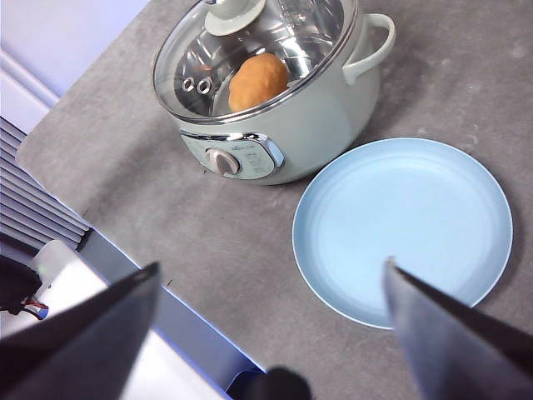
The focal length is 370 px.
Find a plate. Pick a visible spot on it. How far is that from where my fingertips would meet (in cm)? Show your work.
Where the fingertips would meet: at (272, 271), depth ~ 13.4 cm
Plate: at (404, 230), depth ~ 37.4 cm
Ahead = object depth - fingertip depth = 37.4 - 13.4 = 24.0 cm
Right of the fingertips ~ 13.0 cm
Down from the fingertips ~ 0.5 cm
Straight-line distance = sqrt(ahead**2 + right**2 + down**2) = sqrt(24.0**2 + 13.0**2 + 0.5**2) = 27.3 cm
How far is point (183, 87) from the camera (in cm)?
45.4
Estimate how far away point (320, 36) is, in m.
0.47
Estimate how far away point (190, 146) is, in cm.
42.2
